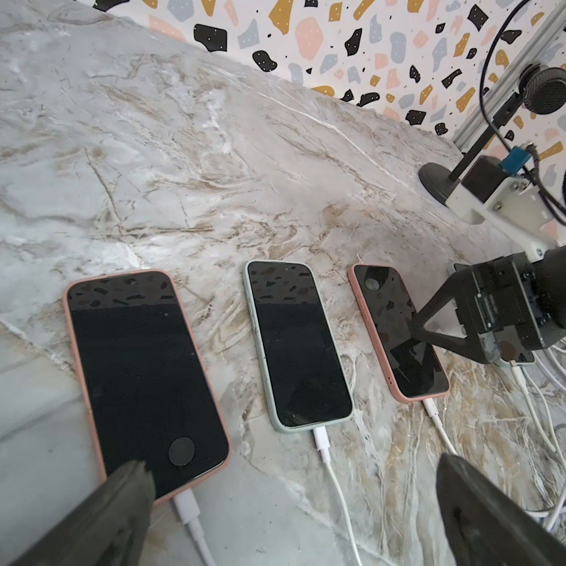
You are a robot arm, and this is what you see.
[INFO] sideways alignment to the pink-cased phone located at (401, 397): Right 10 centimeters.
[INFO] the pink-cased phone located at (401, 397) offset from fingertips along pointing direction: 15 centimeters.
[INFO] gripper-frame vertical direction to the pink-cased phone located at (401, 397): Down.
